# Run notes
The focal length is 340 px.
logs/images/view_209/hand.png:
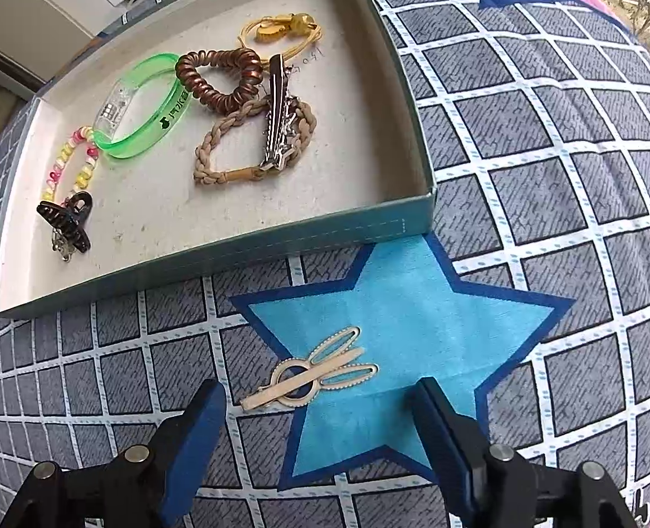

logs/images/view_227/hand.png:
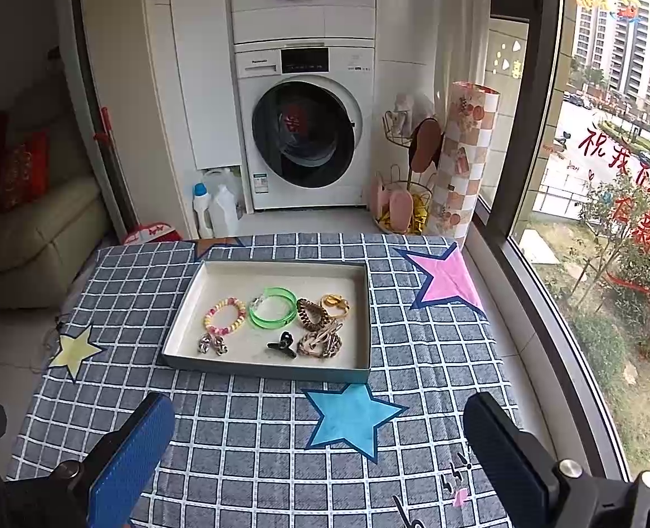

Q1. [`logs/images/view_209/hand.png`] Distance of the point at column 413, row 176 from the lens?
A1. 13 cm

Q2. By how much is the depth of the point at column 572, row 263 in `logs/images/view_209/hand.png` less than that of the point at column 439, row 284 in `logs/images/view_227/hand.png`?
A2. 47 cm

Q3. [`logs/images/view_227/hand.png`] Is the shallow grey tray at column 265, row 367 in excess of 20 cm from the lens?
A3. yes

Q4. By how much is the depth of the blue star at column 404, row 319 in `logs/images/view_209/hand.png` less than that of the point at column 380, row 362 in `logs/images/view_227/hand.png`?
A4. 34 cm

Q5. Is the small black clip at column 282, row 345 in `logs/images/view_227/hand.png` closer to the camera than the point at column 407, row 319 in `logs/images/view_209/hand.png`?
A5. no

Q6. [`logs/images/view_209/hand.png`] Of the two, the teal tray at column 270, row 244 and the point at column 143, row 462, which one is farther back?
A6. the teal tray at column 270, row 244

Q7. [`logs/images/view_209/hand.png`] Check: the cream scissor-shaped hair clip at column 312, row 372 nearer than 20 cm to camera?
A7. yes

